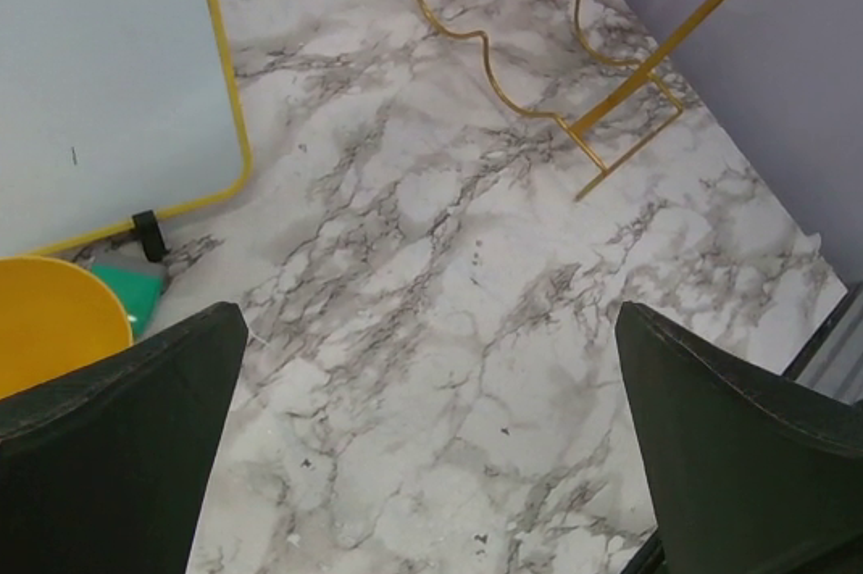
### How much more must the gripper move forward for its fingers to be level with the yellow cup seen at (21,320)? Use mm. Roughly is fine.
75 mm.

### What's the distance from the claw tips to the yellow-framed whiteboard seen at (89,110)? Use mm. Roughly is fine.
319 mm.

### Check: the yellow cup seen at (21,320) lies to the left of the end effector?
Yes.

